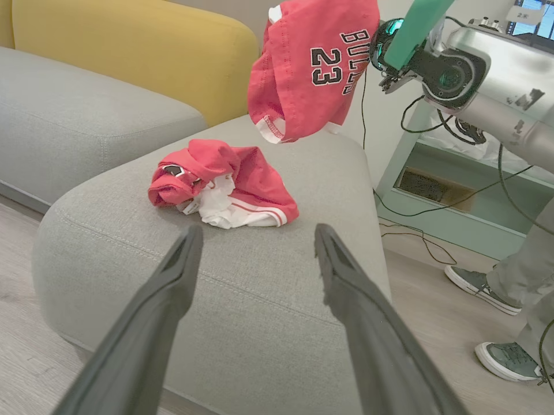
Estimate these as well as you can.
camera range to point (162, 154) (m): 0.58
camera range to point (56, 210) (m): 0.41
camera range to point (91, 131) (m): 0.65
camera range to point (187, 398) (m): 0.43
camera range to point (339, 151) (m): 0.96
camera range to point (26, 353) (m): 0.51
